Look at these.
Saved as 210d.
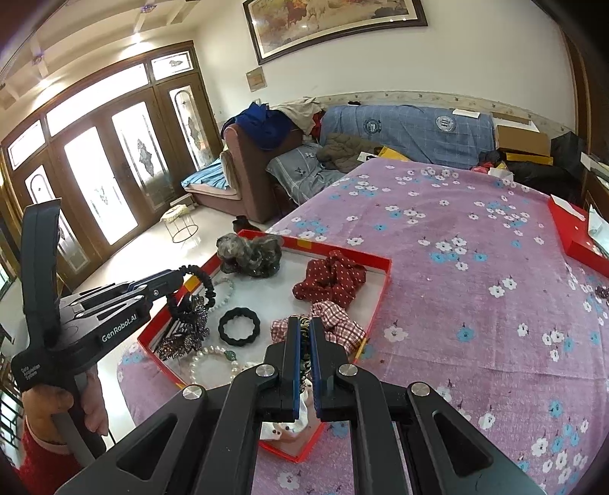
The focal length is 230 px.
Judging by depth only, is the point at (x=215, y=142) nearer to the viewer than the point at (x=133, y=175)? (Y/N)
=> N.
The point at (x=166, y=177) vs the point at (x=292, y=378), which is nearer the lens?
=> The point at (x=292, y=378).
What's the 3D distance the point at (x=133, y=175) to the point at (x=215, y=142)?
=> Roughly 1.42m.
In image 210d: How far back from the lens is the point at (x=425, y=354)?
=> Roughly 0.21m.
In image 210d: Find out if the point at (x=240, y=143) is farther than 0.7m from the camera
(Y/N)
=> Y.
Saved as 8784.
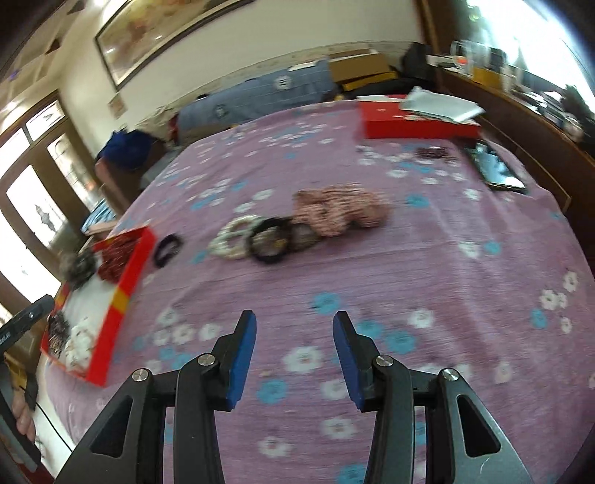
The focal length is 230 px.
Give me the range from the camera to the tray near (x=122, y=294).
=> Roughly 0.25m.
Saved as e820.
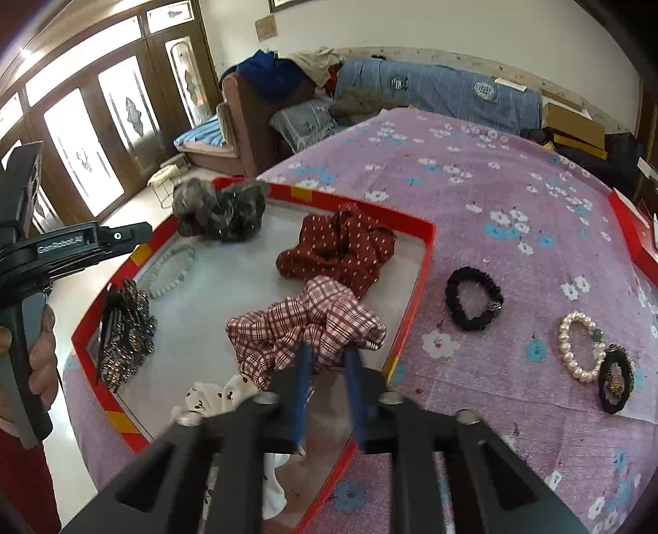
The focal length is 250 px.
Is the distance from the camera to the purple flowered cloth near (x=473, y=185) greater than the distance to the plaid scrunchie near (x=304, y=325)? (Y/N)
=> Y.
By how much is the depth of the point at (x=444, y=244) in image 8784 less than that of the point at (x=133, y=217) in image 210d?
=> 2.50m.
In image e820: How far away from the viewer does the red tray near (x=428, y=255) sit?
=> Roughly 0.19m.
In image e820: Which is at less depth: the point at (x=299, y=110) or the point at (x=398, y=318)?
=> The point at (x=398, y=318).
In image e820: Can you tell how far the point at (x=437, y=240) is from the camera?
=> Roughly 0.22m.
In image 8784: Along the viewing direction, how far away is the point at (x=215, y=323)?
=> Roughly 0.20m.
